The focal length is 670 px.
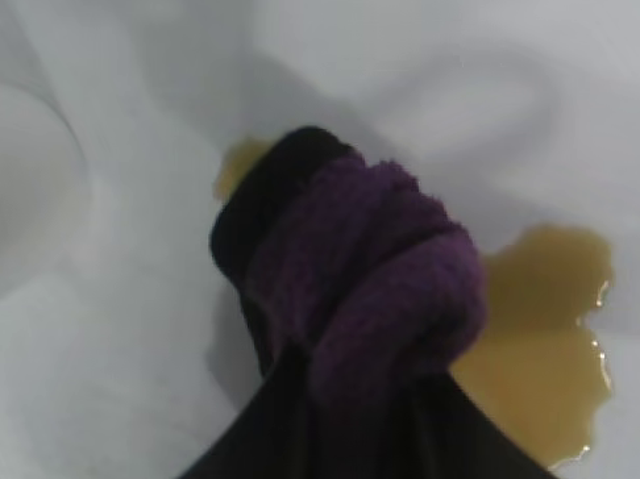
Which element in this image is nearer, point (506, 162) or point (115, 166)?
point (506, 162)

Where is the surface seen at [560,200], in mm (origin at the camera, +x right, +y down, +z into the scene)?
(51, -8, 143)

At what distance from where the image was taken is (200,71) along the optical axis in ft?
0.53

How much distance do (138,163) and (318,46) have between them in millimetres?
55

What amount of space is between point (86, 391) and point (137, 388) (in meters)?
0.02

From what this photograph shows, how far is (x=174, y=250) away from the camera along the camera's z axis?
17.3cm

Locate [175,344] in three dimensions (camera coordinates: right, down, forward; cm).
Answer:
(-3.7, 2.7, 17.7)

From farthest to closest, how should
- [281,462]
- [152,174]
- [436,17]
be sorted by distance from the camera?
[152,174], [436,17], [281,462]

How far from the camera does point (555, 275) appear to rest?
0.481ft

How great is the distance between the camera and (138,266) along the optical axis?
17.6 centimetres

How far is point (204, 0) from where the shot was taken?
0.521 ft

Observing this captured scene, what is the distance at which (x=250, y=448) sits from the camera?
0.08 m

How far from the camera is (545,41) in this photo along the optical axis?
0.14 meters

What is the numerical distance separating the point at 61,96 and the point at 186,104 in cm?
3.5

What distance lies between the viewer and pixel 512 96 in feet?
0.47

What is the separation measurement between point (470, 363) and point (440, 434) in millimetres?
74

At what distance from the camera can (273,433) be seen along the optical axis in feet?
0.28

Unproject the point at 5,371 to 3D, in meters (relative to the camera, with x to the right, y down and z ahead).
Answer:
(-0.087, 0.037, 0.194)

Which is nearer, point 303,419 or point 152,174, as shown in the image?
point 303,419

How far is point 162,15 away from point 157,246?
5.7 centimetres

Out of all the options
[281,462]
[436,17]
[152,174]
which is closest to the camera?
[281,462]
